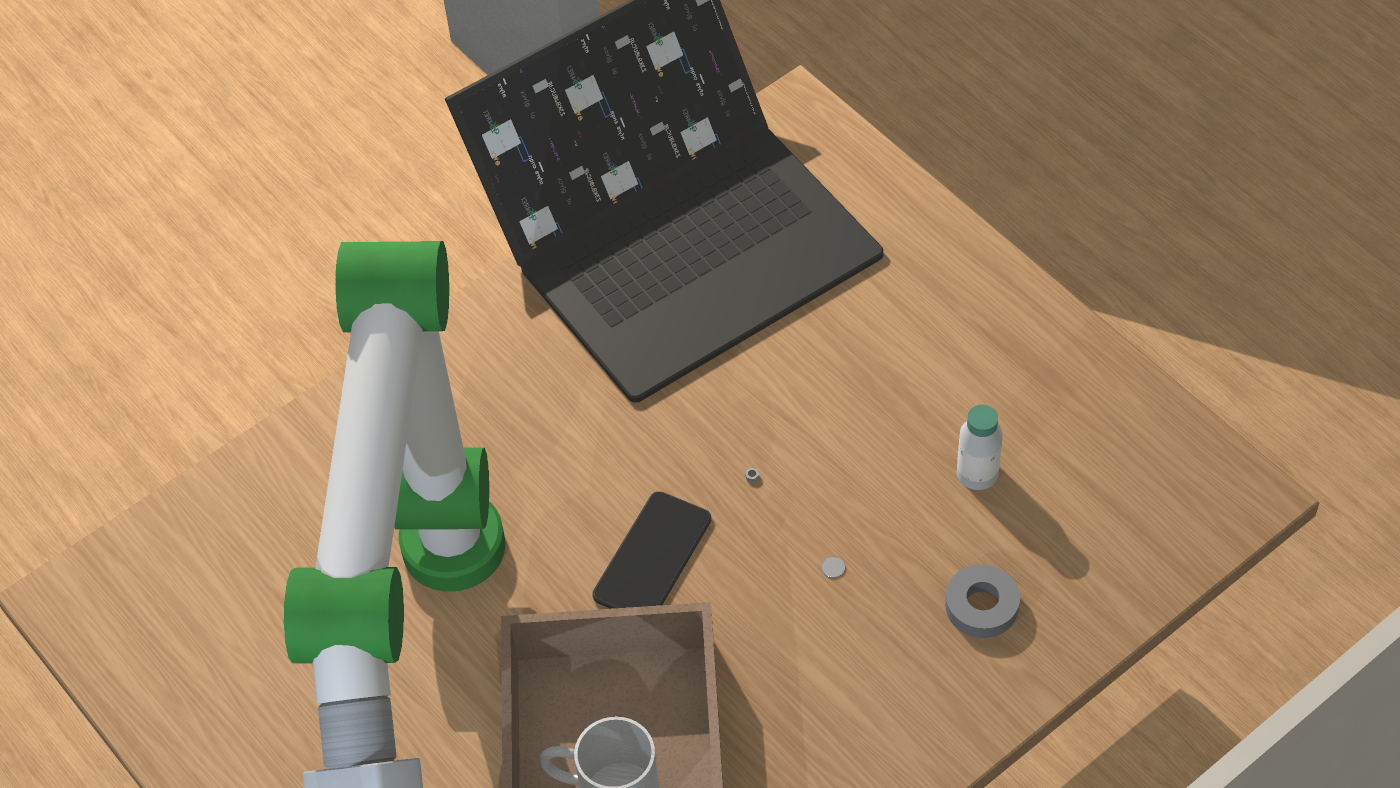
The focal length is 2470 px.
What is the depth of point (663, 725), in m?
2.357
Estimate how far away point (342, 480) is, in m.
2.054
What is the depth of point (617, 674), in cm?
239.0
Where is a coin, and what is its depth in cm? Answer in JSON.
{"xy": [833, 567], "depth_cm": 245.0}
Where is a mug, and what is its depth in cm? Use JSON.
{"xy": [608, 756], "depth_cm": 231.7}
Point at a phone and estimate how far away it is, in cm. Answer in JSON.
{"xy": [652, 553], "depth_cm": 246.0}
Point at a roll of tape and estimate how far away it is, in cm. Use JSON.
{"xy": [982, 618], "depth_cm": 239.1}
